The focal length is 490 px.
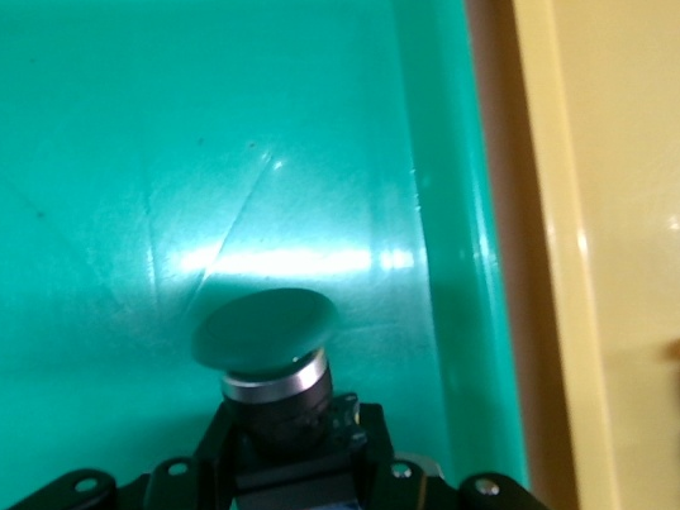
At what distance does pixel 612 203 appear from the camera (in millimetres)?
210

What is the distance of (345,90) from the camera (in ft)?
0.659

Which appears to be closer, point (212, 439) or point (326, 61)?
point (212, 439)

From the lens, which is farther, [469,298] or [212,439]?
[469,298]

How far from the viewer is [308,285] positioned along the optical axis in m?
0.194

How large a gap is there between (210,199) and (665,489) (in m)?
0.222

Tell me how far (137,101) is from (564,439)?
0.681 feet

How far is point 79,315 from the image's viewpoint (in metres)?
0.184

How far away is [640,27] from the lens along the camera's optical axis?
0.218 m

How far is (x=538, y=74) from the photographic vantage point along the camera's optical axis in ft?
0.598

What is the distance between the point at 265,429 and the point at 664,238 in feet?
0.620

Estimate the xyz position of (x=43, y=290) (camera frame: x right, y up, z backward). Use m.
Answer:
(-0.112, -0.013, -0.183)

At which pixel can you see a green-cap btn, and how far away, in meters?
[265,329], 0.136 meters

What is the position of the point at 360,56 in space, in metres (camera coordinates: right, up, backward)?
(0.008, 0.082, -0.203)

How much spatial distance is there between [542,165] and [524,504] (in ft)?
0.395

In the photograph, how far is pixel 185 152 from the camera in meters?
0.192

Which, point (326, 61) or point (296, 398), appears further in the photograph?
point (326, 61)

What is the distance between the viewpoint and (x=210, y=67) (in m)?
0.196
